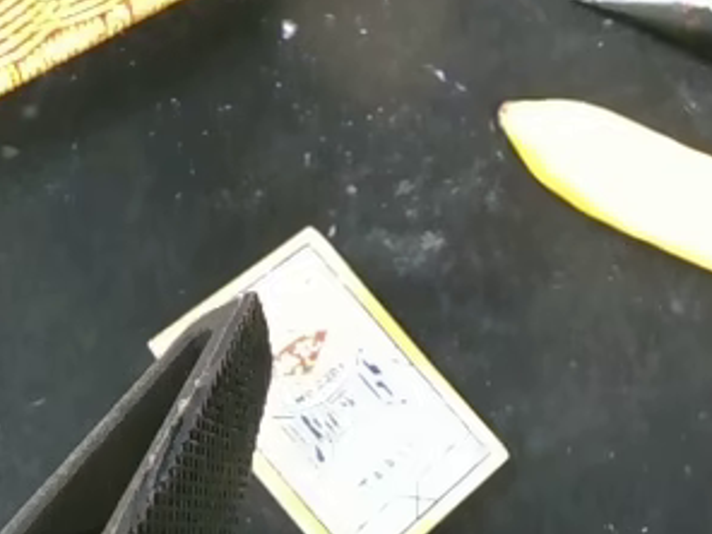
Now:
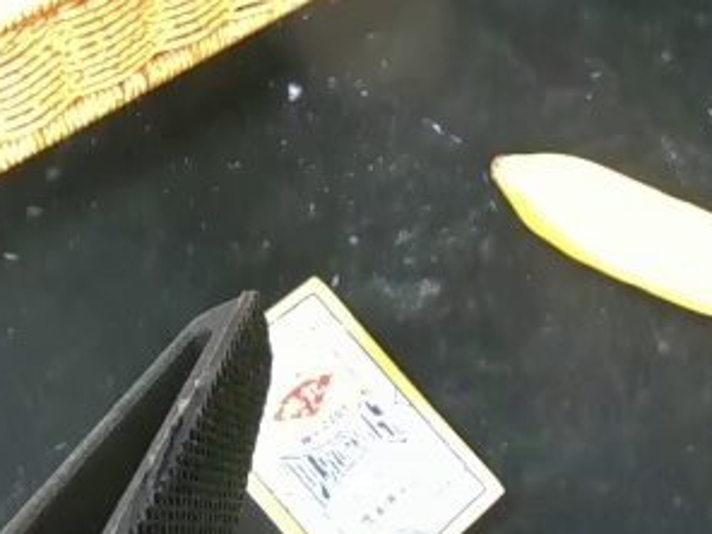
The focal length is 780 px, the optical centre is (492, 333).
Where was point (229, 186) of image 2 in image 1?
[219, 129]
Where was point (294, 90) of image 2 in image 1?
[289, 27]
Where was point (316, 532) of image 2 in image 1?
[310, 497]
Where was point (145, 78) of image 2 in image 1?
[129, 10]
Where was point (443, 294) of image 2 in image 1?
[447, 248]
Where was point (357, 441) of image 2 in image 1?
[354, 401]
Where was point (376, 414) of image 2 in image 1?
[374, 374]
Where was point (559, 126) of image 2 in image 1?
[570, 72]
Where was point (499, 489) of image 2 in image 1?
[503, 454]
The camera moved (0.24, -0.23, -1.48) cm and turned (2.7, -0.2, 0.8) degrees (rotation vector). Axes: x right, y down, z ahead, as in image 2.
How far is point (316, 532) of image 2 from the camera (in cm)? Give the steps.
In image 1: (310, 497)
Lens distortion: small
Corrected for the turn = (310, 497) rotated by (-2.7, 0.2, -0.8) degrees = (313, 538)
Disparity in y = 538 - 532 = 6 px, too small to triangulate
Depth ~ 23.8 cm
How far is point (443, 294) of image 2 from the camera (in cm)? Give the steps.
In image 1: (447, 248)
Lens distortion: small
Corrected for the turn = (447, 248) rotated by (-2.7, 0.2, -0.8) degrees = (449, 286)
Disparity in y = 286 - 294 = -8 px, too small to triangulate
Depth ~ 28.5 cm
